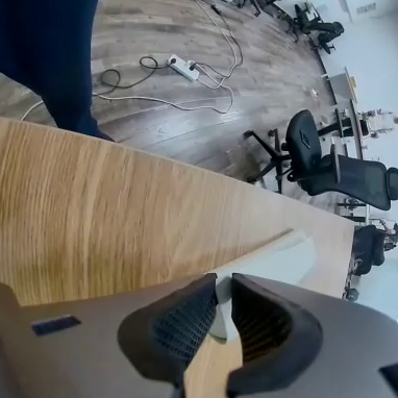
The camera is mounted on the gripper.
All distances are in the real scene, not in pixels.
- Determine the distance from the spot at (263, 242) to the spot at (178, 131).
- Looks like 901 mm.
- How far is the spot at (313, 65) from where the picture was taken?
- Estimated at 2496 mm.
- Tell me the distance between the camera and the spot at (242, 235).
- Its depth is about 154 mm.
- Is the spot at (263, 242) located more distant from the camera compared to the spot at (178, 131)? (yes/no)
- No.
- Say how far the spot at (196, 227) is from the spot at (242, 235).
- That's roughly 54 mm.
